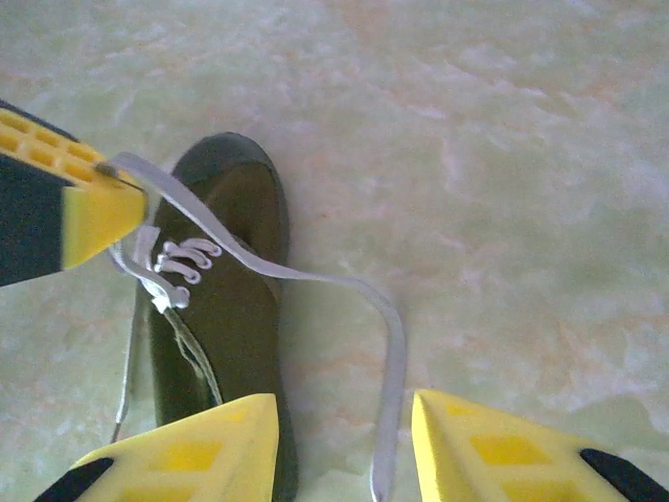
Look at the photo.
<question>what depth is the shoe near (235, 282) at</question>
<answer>23.2 cm</answer>
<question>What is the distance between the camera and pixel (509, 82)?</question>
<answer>29.2 cm</answer>
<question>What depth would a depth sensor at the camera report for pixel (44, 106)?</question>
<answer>42.2 cm</answer>
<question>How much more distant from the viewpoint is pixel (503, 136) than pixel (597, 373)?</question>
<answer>6.1 cm</answer>
